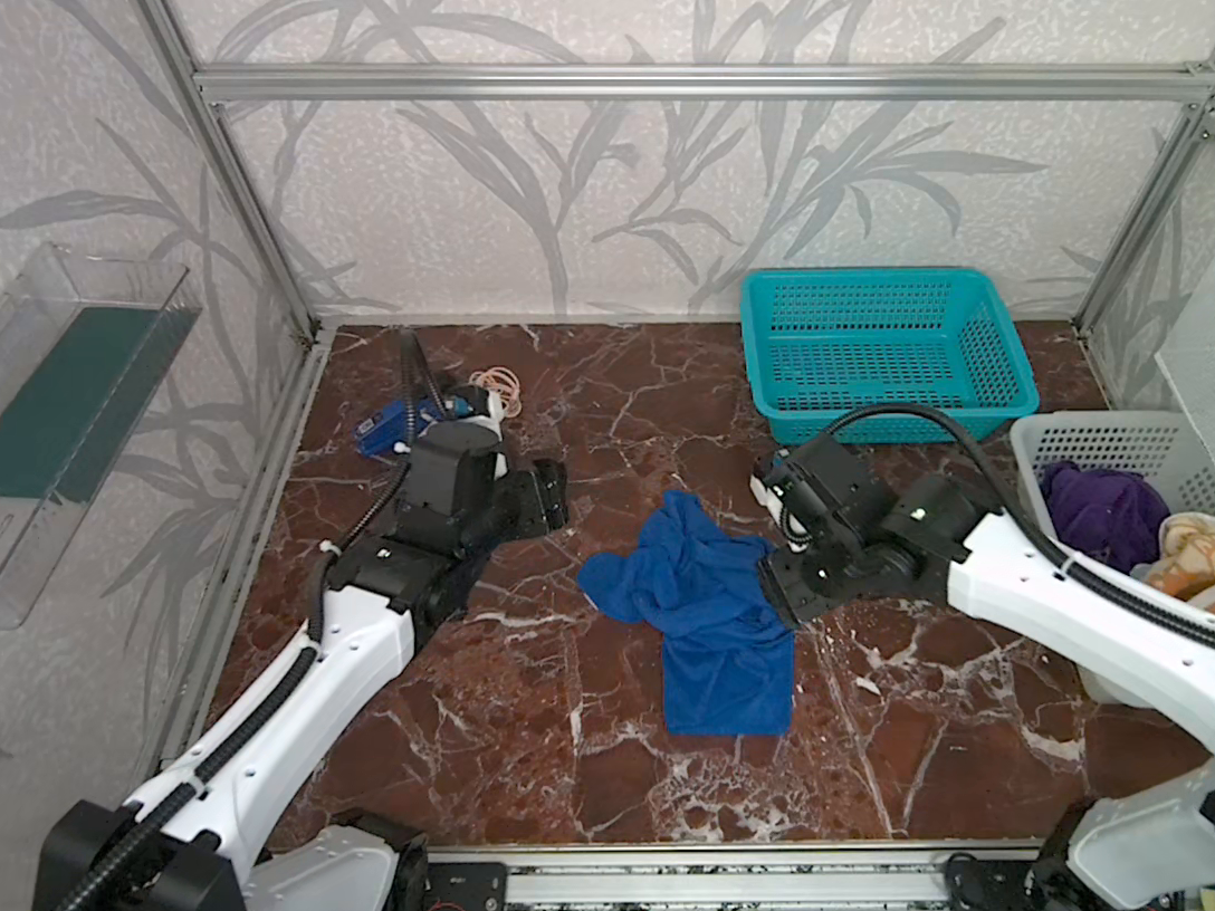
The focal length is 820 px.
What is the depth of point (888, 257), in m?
1.217
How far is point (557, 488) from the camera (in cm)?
76.2
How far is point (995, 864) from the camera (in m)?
0.777
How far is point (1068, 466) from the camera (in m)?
1.006
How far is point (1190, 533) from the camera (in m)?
0.885
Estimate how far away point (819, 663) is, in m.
0.914
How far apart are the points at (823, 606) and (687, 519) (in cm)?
29.8
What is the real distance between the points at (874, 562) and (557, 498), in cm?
30.9
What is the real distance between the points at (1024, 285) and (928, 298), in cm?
17.8
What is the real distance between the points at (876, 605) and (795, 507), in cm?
37.7
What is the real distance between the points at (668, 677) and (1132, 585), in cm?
51.9
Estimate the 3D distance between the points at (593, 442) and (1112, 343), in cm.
80.3
